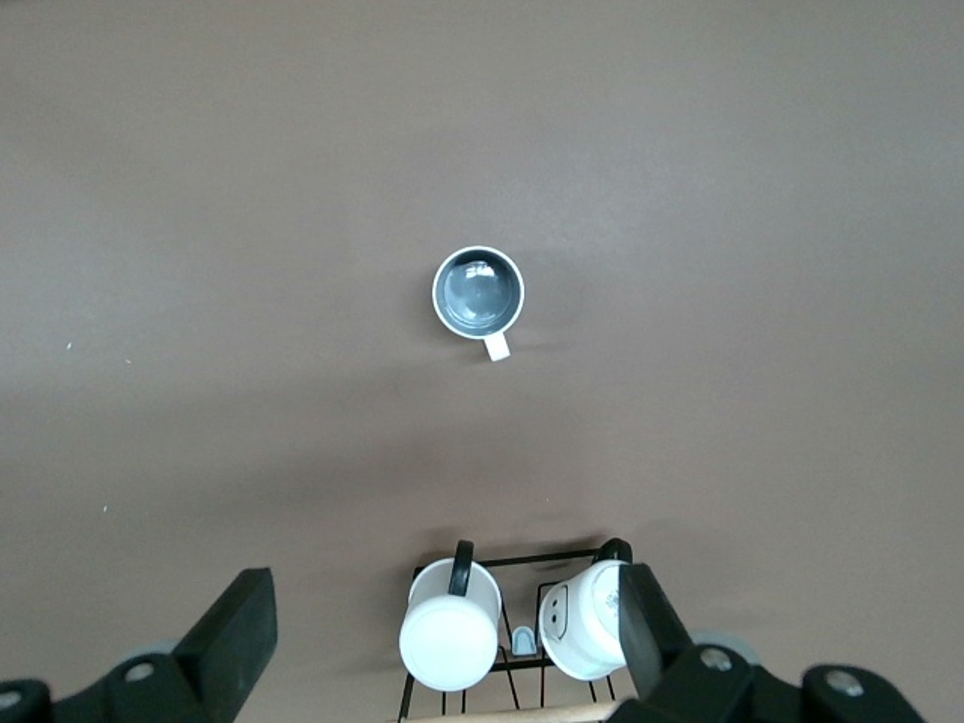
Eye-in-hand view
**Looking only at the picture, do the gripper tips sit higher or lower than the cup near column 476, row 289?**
Lower

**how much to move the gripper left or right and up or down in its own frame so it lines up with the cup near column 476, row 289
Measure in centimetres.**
0.6 centimetres to the right, 8.4 centimetres up

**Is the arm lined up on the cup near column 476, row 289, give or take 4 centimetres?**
Nope

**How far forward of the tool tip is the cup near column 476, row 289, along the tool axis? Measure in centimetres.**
About 42.7 centimetres

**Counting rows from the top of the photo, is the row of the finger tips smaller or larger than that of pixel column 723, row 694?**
Smaller

